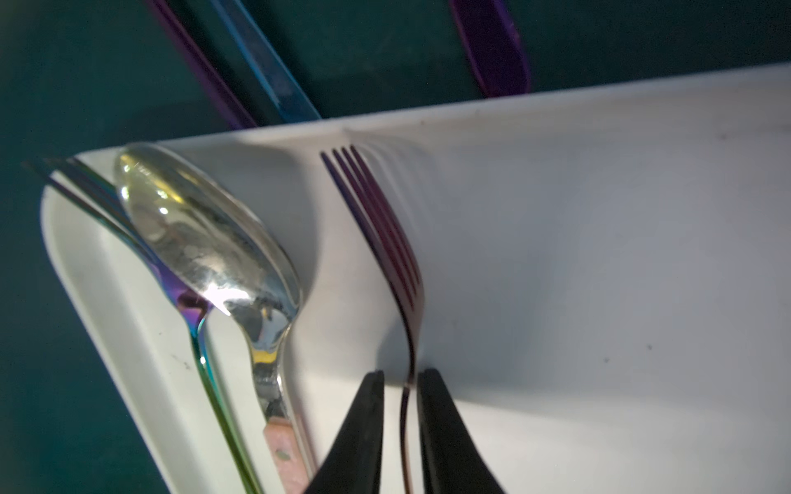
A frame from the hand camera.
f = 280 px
[request] Claim one: the spoon @ (207, 237) sits left of the purple fork @ (366, 201). Claim two: the spoon @ (207, 237) sits right of the purple fork @ (366, 201). Which claim is false, the second claim or the first claim?
[reply] The second claim.
[request] Scanning the photo from right to left, which object comes up first: the purple fork @ (366, 201) or the spoon @ (207, 237)?
[reply] The purple fork.
